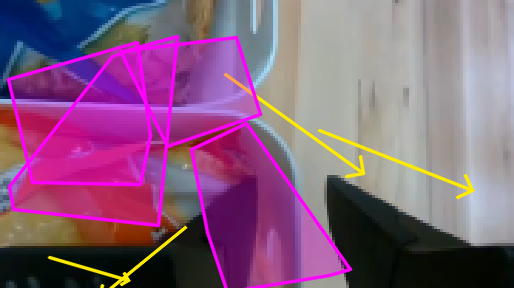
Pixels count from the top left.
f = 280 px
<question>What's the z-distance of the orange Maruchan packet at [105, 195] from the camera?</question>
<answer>0.083 metres</answer>
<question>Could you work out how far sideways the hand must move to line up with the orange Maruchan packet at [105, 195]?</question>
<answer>Left by 0.057 metres</answer>
